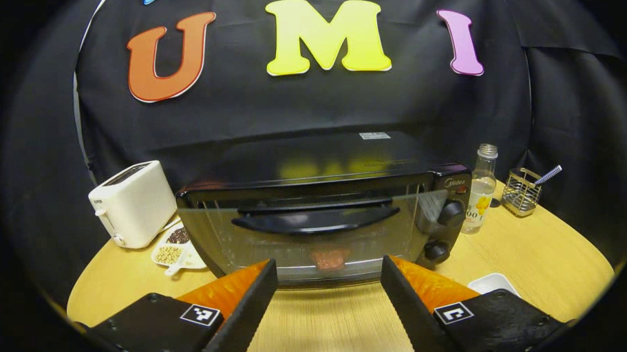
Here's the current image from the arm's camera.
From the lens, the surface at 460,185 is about 7.4 inches away.
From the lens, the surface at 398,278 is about 4.3 inches away.
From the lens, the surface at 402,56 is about 18.6 inches away.
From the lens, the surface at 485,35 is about 16.7 inches away.
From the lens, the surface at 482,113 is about 21.4 inches away.
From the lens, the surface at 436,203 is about 7.7 inches away.
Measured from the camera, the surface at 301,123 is 20.5 inches away.
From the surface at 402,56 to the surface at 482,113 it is 14.0 inches.
